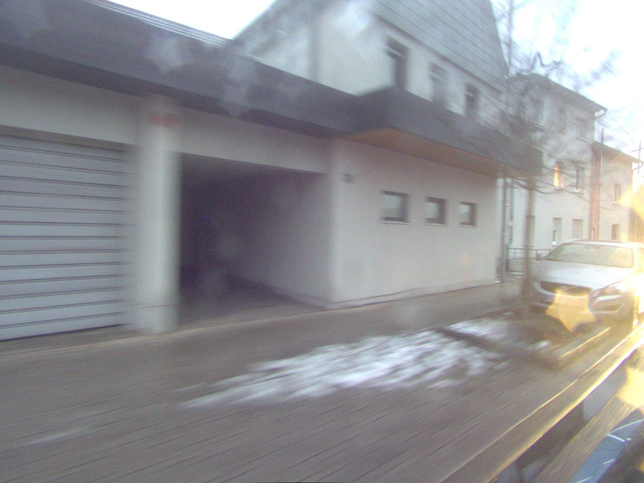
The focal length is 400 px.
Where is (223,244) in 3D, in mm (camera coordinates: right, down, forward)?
(-2797, 86, 11192)

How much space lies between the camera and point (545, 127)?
5.95 m

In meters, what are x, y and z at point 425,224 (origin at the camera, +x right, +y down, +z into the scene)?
(2.38, -0.37, 9.42)

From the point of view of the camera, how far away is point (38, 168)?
461 cm

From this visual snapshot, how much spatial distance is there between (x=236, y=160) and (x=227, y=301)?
8.91 ft

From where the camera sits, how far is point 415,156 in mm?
9017

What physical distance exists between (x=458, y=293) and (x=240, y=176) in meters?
6.08

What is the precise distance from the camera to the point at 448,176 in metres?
10.1

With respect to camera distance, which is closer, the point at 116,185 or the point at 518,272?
the point at 116,185

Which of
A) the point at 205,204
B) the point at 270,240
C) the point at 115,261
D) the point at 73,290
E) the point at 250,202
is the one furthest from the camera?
the point at 205,204

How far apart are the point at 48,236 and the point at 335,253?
4.47m

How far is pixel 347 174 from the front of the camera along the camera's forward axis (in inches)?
293

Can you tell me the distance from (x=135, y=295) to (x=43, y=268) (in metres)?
1.11

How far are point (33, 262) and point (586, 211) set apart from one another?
81.7ft

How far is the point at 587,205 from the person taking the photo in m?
22.3

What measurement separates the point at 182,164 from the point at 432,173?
18.7 feet

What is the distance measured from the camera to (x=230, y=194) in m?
10.9

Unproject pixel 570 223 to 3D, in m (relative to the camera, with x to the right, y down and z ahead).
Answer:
(12.62, -0.90, 21.09)

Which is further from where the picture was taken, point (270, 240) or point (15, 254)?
point (270, 240)

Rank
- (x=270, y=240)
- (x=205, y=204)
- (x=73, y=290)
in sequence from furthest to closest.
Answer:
1. (x=205, y=204)
2. (x=270, y=240)
3. (x=73, y=290)

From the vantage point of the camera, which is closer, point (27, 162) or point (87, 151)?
point (27, 162)

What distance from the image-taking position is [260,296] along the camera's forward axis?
816cm

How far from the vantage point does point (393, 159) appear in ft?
27.7
